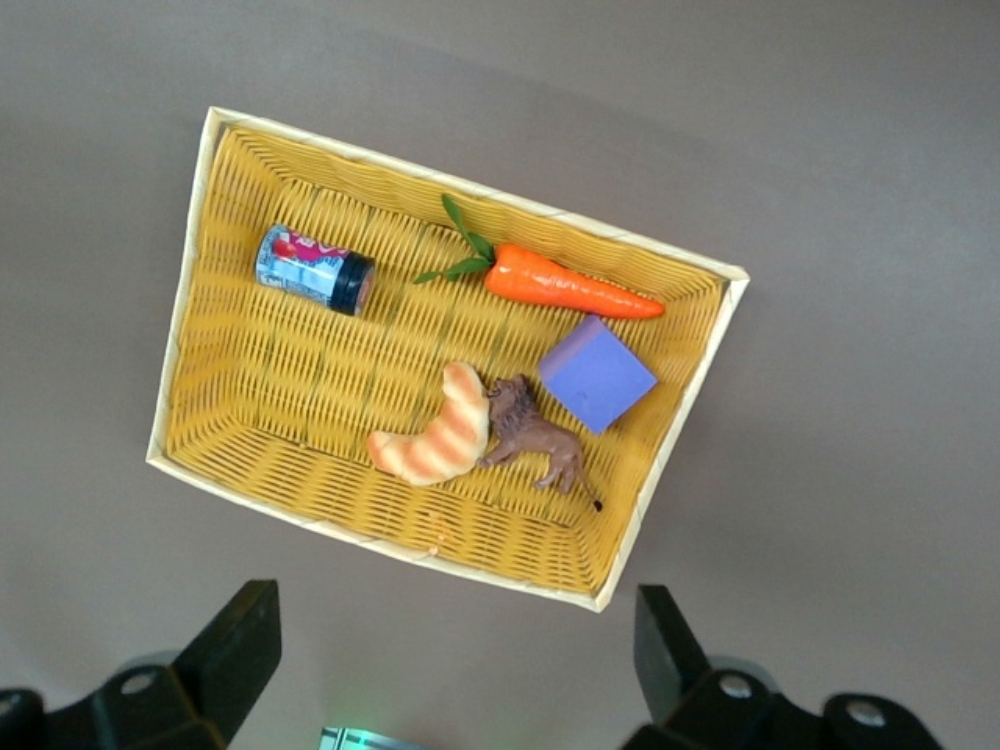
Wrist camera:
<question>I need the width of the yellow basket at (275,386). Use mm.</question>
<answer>Roughly 381 mm</answer>
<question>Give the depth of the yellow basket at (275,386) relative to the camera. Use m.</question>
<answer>Roughly 0.518 m</answer>
